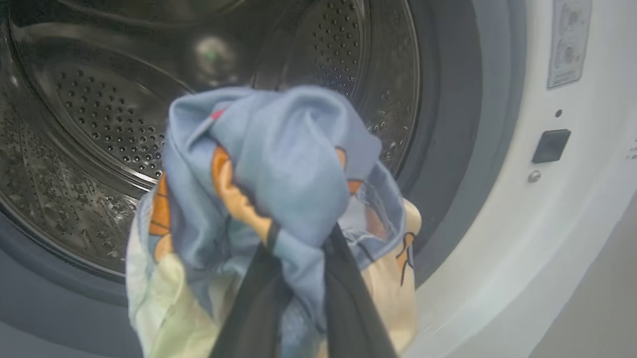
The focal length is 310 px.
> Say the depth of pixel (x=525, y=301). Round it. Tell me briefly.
Pixel (x=525, y=301) has a depth from the camera of 25 centimetres.
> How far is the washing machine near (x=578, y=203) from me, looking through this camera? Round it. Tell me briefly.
In this image, the depth of the washing machine near (x=578, y=203) is roughly 21 centimetres.
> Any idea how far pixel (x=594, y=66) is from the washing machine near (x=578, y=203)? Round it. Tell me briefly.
As the crow flies, pixel (x=594, y=66) to the washing machine near (x=578, y=203) is 10 centimetres.
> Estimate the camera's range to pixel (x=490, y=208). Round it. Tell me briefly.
Along the camera's viewing axis, pixel (x=490, y=208) is 20 centimetres out.
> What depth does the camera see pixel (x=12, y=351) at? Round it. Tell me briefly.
Looking through the camera, pixel (x=12, y=351) is about 17 centimetres away.
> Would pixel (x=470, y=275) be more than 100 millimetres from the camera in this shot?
yes
